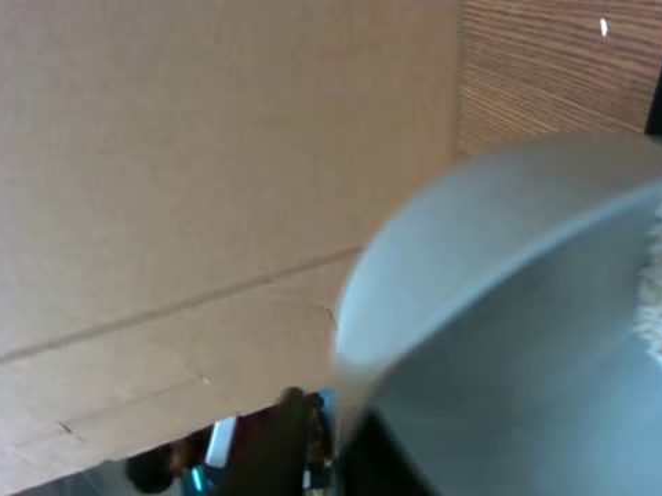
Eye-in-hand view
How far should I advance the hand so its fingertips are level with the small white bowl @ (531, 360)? 4.0cm.
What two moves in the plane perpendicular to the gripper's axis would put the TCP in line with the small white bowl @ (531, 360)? Right: 6.6cm / down: 2.1cm.
